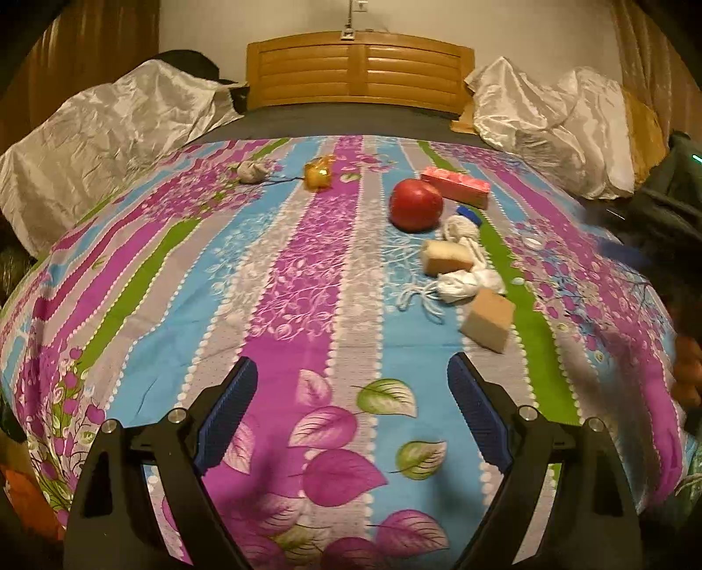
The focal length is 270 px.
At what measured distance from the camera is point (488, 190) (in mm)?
420

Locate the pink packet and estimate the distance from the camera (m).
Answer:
(456, 188), 0.440 m

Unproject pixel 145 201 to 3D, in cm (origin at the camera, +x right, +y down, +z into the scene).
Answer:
(-47.9, -20.2, 45.4)

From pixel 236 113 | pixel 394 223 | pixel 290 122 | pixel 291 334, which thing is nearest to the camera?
pixel 291 334

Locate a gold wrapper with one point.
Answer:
[320,175]

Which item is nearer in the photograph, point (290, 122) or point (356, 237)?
point (356, 237)

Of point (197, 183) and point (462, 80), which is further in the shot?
point (462, 80)

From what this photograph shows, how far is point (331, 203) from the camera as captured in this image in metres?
0.409

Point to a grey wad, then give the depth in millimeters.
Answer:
[251,171], 477 millimeters

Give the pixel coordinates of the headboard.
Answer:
(360, 74)

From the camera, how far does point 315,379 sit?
0.199 m

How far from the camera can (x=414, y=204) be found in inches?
13.28

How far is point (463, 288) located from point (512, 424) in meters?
0.203

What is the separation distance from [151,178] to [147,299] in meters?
0.584

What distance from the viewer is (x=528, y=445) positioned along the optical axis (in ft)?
0.171

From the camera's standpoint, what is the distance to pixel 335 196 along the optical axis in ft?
1.400

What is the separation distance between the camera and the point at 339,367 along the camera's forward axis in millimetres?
207

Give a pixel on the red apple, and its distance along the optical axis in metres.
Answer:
(416, 204), 0.337 metres

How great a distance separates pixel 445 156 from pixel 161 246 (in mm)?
717

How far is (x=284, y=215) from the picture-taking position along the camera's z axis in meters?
0.378

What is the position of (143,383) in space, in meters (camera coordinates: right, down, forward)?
(-0.187, 0.084, 0.174)

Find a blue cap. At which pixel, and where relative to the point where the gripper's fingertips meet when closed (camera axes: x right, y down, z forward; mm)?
[469, 214], offset (155, -136, 196)

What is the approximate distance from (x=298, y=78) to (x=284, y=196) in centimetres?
154.9
